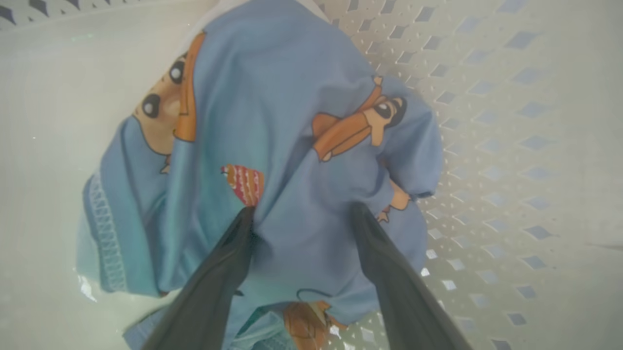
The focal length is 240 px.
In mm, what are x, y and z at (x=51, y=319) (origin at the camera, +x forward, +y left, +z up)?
(110, 129, -75)

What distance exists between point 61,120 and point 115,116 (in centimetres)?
2.2

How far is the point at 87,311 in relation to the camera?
0.380ft

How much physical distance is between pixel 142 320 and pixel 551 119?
207 mm

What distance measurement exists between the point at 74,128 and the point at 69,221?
0.151ft

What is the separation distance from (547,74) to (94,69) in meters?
0.180

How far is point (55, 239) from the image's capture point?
4.33 inches

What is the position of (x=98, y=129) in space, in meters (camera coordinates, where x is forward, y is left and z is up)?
(0.113, 0.104, 0.020)

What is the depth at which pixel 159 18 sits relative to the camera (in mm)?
106

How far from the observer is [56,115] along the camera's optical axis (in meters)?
0.105

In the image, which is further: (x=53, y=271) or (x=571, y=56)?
(x=53, y=271)

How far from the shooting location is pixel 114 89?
112 millimetres

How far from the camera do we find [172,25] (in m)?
0.109

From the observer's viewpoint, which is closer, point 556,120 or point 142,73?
point 556,120

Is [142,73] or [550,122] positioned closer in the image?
[550,122]

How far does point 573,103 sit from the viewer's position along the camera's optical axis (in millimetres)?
70

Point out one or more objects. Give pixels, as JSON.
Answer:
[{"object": "clothes", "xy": [287, 141]}]

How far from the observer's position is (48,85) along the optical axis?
101mm
